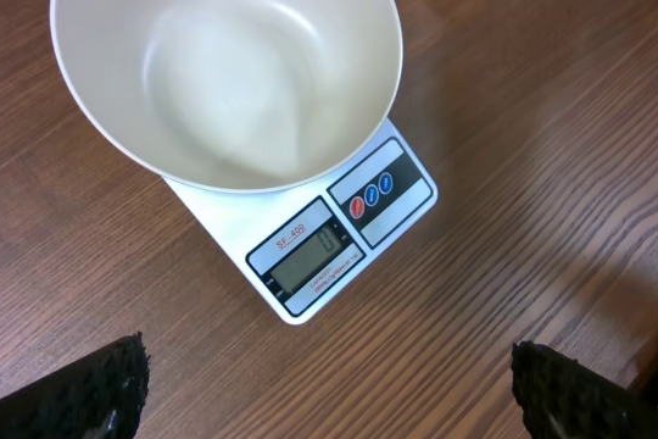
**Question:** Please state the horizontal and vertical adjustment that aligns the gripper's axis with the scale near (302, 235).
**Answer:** Left by 2.5 cm, then down by 5.6 cm.

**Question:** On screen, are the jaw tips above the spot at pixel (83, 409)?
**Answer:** Yes.

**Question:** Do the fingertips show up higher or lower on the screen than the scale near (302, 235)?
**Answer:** Lower.

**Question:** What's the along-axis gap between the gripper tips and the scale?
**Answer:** Approx. 16.8 cm.

